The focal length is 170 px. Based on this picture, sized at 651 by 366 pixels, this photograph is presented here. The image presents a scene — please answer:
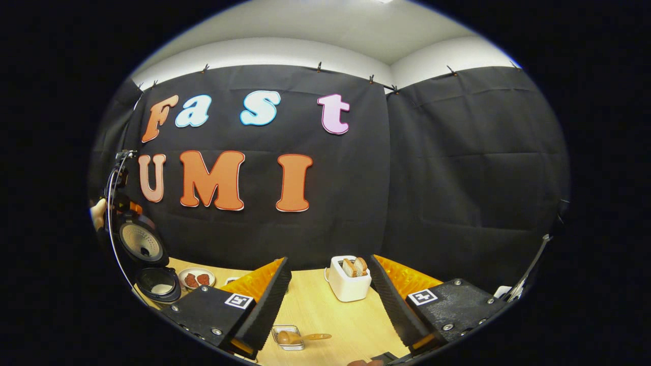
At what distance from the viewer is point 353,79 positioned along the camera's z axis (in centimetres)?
81.6

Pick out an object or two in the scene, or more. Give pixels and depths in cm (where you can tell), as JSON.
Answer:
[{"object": "light wooden table", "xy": [346, 320]}, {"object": "small clear box", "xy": [287, 338]}, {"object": "white toaster", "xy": [348, 280], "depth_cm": 46.4}, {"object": "black rice cooker", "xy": [152, 264]}, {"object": "wooden spoon", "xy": [313, 336]}]

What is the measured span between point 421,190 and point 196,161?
1.143m

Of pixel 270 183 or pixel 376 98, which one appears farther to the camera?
pixel 376 98

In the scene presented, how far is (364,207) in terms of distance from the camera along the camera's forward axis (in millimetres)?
887

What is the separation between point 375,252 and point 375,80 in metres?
1.369

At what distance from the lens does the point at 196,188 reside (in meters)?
0.596

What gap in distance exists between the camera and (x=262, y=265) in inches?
28.96

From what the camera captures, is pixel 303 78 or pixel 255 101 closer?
pixel 255 101

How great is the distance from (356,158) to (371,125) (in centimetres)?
26.2

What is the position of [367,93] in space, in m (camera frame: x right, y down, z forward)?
(0.265, -0.686, 0.868)

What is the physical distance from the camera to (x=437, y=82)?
0.597 m

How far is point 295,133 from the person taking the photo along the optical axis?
73.7 centimetres

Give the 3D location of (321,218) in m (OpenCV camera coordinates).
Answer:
(-0.027, 0.187, 0.816)

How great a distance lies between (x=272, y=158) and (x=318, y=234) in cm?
49.1

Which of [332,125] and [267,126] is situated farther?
[332,125]

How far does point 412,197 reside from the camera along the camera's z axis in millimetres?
799

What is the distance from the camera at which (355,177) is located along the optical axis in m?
0.857
